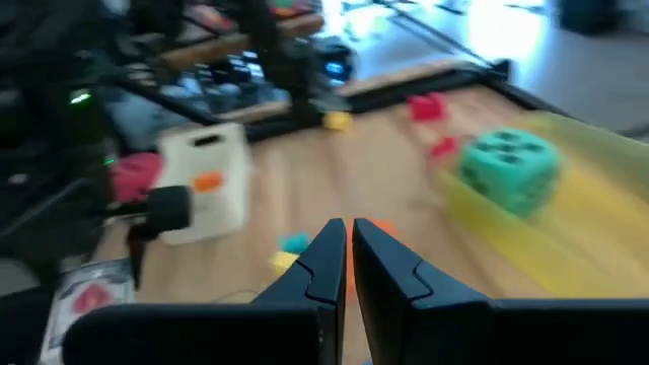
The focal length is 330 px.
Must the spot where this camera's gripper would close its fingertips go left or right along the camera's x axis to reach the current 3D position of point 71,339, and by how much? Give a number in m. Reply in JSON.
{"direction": "left", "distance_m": 0.037}

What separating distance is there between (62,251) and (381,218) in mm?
329

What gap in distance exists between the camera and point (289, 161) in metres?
0.588

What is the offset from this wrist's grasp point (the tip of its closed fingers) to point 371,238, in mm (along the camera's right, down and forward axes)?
(3, -3, -20)

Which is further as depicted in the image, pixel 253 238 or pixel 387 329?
pixel 253 238

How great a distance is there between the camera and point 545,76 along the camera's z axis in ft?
7.879

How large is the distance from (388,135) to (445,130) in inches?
3.78

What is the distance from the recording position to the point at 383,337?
0.078 metres

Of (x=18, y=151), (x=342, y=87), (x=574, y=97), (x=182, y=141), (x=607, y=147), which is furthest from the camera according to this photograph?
(x=574, y=97)

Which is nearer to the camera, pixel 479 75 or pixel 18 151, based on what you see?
pixel 18 151

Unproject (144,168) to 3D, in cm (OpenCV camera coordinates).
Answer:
(-27.4, -1.8, 50.5)

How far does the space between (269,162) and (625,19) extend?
3773 mm

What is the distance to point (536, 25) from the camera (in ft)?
10.640

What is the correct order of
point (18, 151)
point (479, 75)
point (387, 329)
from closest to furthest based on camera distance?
point (387, 329) < point (18, 151) < point (479, 75)

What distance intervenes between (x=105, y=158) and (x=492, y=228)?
375 millimetres

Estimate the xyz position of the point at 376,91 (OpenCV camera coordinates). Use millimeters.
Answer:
(115, -190, 706)

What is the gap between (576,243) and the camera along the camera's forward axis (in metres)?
0.343

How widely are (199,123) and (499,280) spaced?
1.802ft

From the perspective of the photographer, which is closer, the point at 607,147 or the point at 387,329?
the point at 387,329

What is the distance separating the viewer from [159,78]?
161.1 cm

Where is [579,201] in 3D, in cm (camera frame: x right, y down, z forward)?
(30.4, 2.4, 38.6)

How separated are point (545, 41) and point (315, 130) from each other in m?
3.221

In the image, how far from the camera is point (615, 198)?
0.377 metres

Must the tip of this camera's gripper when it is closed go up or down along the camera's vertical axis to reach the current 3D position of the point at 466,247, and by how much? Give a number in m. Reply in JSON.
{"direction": "down", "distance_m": 0.057}

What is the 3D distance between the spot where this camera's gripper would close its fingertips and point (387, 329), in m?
0.037

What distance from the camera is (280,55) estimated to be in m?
0.557

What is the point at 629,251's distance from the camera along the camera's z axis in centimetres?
32.4
